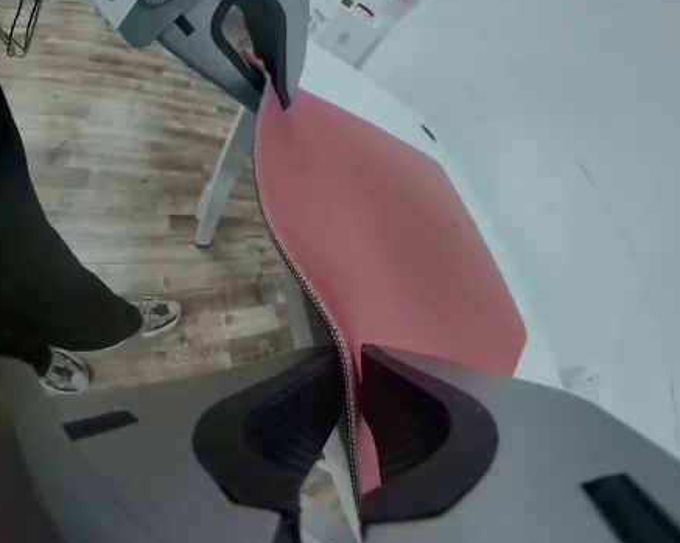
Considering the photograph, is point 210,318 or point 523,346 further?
point 210,318

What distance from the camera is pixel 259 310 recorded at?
867 millimetres

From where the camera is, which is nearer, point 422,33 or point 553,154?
point 553,154

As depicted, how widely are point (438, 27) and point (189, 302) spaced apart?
141.8 cm

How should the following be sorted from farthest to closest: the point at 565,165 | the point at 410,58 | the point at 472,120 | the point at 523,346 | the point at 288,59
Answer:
the point at 410,58, the point at 472,120, the point at 565,165, the point at 523,346, the point at 288,59

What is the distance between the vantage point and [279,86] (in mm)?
139

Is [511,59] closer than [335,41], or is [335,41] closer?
[511,59]

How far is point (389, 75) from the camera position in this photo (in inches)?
31.87

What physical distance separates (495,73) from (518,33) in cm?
18.5

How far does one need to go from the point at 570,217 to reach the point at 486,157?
31.5 cm

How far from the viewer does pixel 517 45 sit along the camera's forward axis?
1.381 feet

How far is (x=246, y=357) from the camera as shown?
0.783 meters

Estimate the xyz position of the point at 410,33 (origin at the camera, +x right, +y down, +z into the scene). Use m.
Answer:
(0.297, -1.047, 0.687)

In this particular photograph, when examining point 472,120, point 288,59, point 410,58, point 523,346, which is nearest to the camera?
point 288,59

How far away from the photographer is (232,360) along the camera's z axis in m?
0.749

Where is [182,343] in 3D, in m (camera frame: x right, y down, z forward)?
(-0.486, 0.236, 0.672)

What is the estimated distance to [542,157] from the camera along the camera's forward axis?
0.484 m

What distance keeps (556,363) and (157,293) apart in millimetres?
1234

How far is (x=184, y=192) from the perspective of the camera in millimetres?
817

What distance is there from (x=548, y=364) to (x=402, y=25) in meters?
1.409

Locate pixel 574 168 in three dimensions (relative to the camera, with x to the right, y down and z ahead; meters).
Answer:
(0.649, -0.255, 0.424)

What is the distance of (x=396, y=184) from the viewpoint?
25.7 centimetres

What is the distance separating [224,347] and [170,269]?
1.024ft
